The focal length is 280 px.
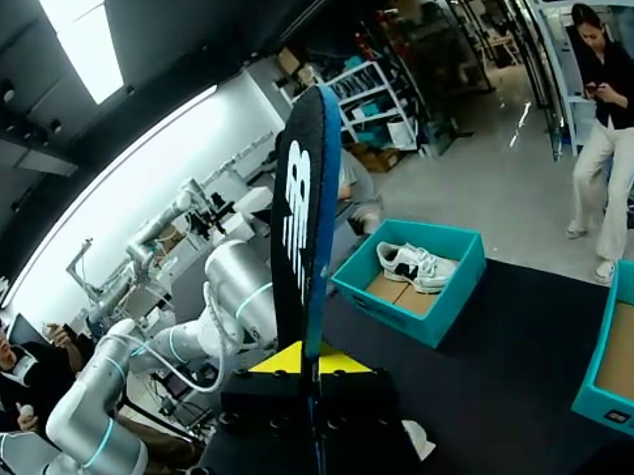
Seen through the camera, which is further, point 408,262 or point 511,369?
point 408,262

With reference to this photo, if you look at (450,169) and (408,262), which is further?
(450,169)

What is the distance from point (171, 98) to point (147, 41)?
1355mm

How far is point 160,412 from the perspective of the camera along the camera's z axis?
6.695 feet

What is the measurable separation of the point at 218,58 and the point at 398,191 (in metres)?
3.941

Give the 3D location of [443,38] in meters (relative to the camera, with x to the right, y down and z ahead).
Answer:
(2.509, -3.918, 3.927)

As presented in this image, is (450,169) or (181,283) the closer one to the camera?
(181,283)

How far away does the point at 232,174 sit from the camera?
4.034 metres

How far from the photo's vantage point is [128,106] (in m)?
3.416

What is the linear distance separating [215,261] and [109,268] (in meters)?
4.704

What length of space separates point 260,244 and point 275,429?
71.21 inches

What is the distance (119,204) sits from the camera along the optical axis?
3.705 m

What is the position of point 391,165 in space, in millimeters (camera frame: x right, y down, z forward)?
(1026, -991, 3599)

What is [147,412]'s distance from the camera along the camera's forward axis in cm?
135.9

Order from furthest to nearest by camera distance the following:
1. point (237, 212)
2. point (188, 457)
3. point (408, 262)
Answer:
point (237, 212) > point (188, 457) > point (408, 262)

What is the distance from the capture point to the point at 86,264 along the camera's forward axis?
3.484 m

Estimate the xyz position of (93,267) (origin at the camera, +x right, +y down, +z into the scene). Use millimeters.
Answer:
(-3837, 499, 3548)

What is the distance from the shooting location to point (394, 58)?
271.3 cm

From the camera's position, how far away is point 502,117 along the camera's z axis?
2976 millimetres

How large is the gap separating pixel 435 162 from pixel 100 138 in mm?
5106

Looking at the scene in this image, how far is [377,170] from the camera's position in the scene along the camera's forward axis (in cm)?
370.9

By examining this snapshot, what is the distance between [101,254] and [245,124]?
11.266 feet

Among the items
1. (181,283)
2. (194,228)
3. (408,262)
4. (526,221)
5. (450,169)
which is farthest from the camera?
(194,228)
